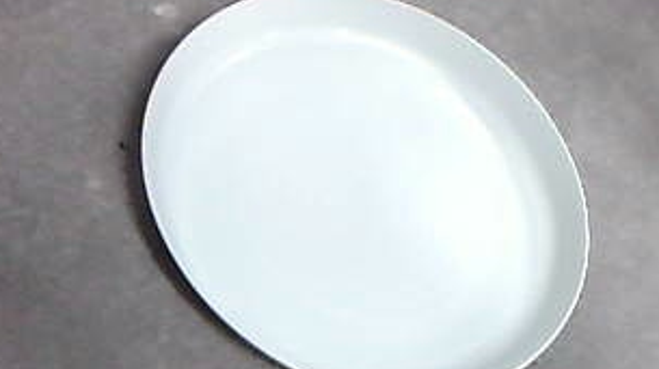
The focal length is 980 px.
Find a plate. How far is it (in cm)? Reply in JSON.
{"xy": [364, 193], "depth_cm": 40.3}
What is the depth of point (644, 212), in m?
0.47
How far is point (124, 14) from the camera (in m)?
0.39
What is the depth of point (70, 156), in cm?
36.0
